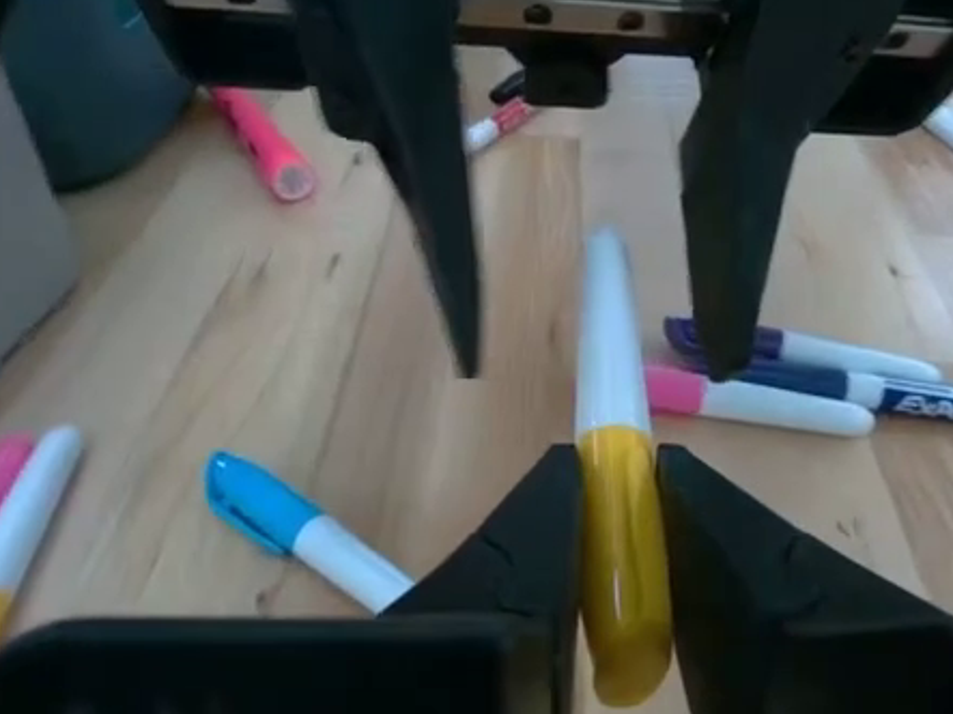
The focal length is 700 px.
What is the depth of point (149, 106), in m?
0.305
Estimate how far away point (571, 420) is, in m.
0.215
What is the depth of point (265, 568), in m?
0.178
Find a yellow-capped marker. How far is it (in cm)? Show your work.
Position in the image: (616, 472)
Endpoints: (582, 470), (655, 466)
Size in the image = √((655 − 582)² + (470 − 466)²) = 73 px
Real size ≈ 1.1 cm
Depth = focal length × real size ÷ size in the image = 700 × 1.1 ÷ 73 = 10.5 cm
